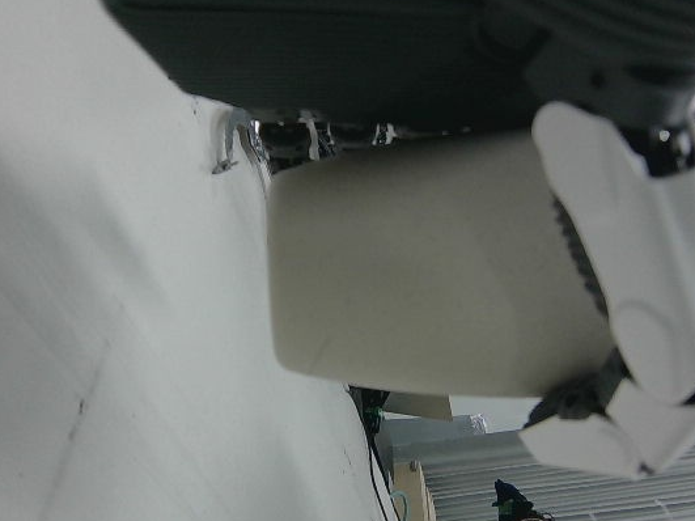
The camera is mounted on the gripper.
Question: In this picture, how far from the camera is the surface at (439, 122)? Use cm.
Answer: I'd say 10.0 cm.

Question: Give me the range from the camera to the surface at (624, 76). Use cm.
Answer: About 6.7 cm from the camera.

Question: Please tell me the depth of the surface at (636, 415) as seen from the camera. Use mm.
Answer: That's 94 mm.

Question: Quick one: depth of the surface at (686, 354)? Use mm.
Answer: Its depth is about 78 mm.

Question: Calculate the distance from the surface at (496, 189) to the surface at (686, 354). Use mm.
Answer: I get 43 mm.

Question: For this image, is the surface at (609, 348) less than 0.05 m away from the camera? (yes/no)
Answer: No.

